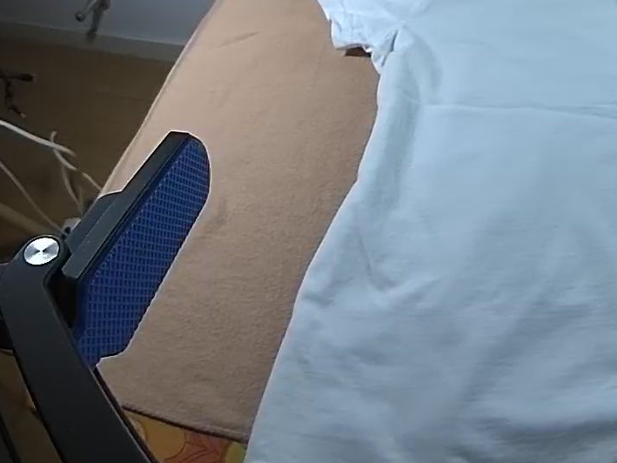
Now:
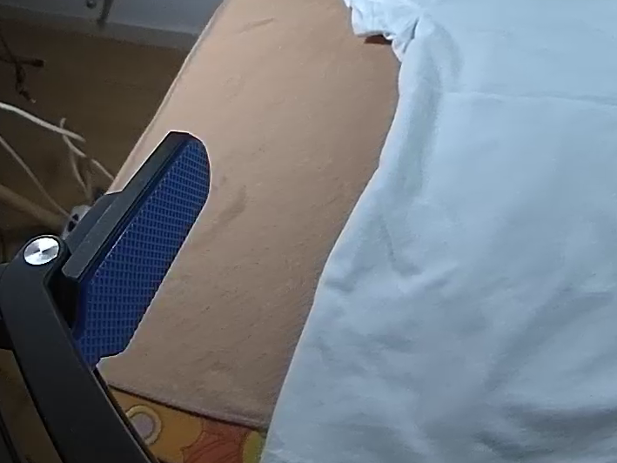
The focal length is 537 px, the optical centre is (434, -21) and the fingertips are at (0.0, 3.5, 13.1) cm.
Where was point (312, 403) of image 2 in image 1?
[291, 415]
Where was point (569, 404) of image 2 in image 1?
[546, 417]
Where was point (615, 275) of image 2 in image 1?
[593, 287]
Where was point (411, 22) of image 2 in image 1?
[390, 34]
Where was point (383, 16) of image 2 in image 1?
[362, 29]
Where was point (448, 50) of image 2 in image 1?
[427, 62]
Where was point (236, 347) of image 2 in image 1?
[218, 359]
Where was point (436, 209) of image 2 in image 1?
[414, 222]
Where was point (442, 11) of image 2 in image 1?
[421, 23]
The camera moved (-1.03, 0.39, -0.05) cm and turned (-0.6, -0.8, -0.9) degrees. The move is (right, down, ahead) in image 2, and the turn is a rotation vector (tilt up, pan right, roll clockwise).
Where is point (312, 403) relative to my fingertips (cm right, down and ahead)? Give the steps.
Same point in image 1: (291, 415)
Lens distortion: too large to triangulate
Depth by eye: about 17.4 cm
Right of the camera: about -5.3 cm
Down from the camera: about 18.4 cm
Offset = (right, down, depth) - fingertips = (-5.3, 18.4, 17.4) - (0.0, 3.5, 13.1) = (-5.3, 14.9, 4.3) cm
Between the fingers? no
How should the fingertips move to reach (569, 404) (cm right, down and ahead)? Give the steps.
Same point in image 1: (546, 417)
Lens distortion: too large to triangulate
Depth by eye: about 16.7 cm
Right of the camera: about 5.7 cm
Down from the camera: about 17.8 cm
Offset = (right, down, depth) - fingertips = (5.7, 17.8, 16.7) - (0.0, 3.5, 13.1) = (5.7, 14.3, 3.6) cm
Between the fingers? no
